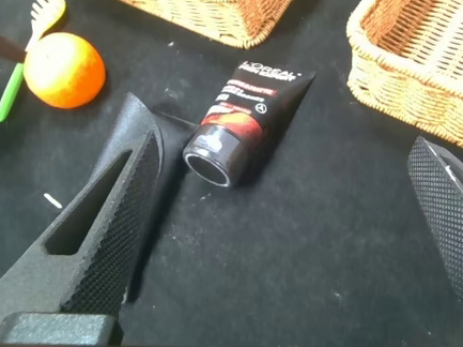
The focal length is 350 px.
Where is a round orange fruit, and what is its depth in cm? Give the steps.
Pixel: (63, 62)
Edges: (31, 48), (97, 92)
Size in pixels = √((97 - 31)² + (92 - 48)²) = 79 px
Actual size ≈ 7.5 cm
Distance = focal length · actual size / size in pixels = 350 · 7.5 / 79 = 33.2 cm
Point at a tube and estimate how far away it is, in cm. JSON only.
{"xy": [265, 89], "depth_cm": 29.9}
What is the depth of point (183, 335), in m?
0.263
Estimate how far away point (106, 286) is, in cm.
8.2
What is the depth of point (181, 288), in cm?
27.6
